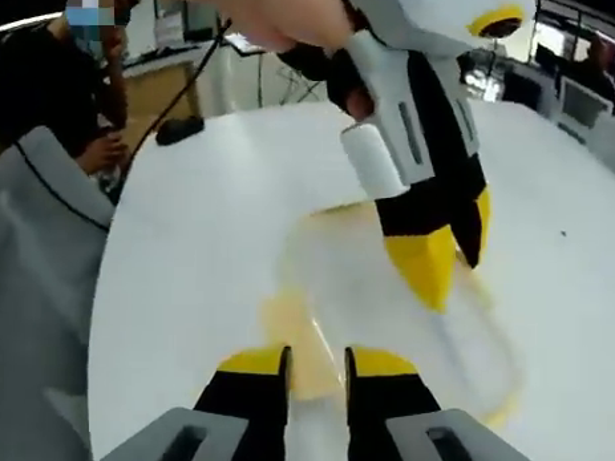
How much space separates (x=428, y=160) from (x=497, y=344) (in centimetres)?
19.1

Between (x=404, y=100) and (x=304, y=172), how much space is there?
272 mm

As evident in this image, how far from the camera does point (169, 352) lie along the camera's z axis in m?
0.19

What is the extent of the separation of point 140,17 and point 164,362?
16.201 feet

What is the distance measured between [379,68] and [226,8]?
0.289 ft

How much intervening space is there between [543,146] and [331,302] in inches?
26.02

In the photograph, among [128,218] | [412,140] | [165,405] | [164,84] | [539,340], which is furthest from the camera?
[164,84]

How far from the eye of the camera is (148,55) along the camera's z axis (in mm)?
1366

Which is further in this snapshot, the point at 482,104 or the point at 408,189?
the point at 482,104

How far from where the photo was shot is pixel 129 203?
13.04 inches

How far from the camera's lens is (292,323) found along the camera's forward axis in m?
0.22

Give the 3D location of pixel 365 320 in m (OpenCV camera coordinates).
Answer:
(0.047, 0.074, 0.218)

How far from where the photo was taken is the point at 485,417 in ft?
0.48

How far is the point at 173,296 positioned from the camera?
23.3 cm

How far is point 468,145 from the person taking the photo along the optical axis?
130mm

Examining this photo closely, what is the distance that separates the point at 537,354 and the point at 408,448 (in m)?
0.24

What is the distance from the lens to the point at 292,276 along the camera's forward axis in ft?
0.82

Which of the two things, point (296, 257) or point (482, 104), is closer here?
point (296, 257)

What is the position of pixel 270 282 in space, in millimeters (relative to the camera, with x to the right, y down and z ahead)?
(-33, 46, 247)

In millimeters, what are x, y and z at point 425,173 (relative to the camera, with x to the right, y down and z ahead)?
(49, -24, 108)

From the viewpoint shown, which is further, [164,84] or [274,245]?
[164,84]

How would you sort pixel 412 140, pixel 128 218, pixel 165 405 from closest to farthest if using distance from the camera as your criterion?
pixel 412 140, pixel 165 405, pixel 128 218

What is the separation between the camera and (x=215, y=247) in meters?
0.28
